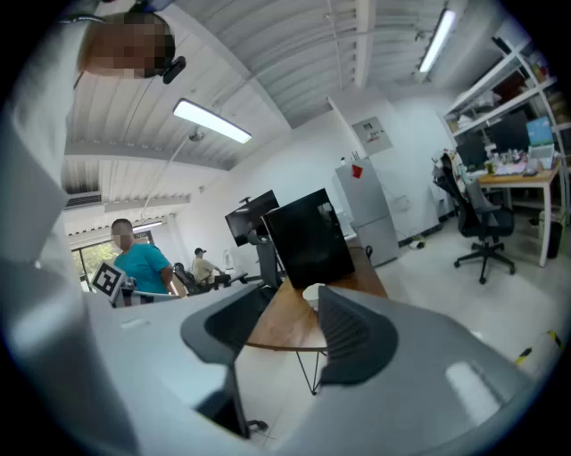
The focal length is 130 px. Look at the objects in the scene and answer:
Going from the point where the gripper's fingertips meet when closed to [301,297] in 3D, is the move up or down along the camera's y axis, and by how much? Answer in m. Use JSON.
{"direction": "down", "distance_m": 0.341}

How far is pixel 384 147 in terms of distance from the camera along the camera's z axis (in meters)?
1.630

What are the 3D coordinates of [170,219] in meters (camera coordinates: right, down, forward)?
(-4.155, -0.137, 3.918)

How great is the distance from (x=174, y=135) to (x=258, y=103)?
132.3 centimetres

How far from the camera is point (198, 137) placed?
4.383 ft

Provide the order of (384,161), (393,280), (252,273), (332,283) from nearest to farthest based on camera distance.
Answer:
(332,283), (393,280), (384,161), (252,273)

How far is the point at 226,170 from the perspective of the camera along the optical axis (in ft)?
9.252

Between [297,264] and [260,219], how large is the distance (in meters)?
1.705

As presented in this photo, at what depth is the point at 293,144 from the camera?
229.4 cm

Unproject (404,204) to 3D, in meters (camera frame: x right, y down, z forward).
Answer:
(1.798, -0.291, 1.656)

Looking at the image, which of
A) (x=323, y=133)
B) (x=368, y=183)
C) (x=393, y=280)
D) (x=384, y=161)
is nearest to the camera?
(x=393, y=280)

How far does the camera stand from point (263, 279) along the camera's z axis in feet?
5.075

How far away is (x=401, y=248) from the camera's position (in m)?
1.732

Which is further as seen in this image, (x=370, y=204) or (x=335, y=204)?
(x=335, y=204)

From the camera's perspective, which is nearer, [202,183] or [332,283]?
[332,283]

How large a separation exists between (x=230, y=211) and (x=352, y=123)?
3.014m

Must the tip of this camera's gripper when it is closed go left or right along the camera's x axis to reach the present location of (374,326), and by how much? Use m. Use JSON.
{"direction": "right", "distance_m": 0.052}

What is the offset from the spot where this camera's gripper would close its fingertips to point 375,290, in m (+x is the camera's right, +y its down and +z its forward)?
(0.370, 0.226, 0.354)

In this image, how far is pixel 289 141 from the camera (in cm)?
231.6

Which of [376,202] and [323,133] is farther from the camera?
[323,133]

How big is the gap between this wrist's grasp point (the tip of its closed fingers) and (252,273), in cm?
326.0

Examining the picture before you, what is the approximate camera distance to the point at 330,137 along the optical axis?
204.7 cm

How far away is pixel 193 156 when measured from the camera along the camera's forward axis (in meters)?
2.066

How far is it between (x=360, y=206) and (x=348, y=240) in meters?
0.685

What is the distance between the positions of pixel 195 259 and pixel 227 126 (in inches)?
94.73

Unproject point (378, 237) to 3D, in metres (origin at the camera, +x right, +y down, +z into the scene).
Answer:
(1.249, 0.191, 1.617)

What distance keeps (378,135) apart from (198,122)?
2.471 m
